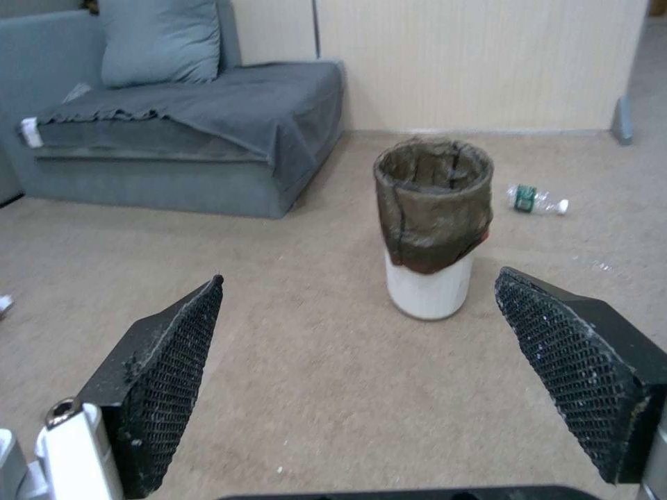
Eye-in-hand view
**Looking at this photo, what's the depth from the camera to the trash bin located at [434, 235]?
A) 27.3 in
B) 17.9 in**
A

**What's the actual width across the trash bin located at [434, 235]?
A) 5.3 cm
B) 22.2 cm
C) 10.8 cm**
B

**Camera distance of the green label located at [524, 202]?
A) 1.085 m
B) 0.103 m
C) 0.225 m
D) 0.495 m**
A

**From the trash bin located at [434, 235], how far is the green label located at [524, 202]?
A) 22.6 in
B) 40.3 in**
A

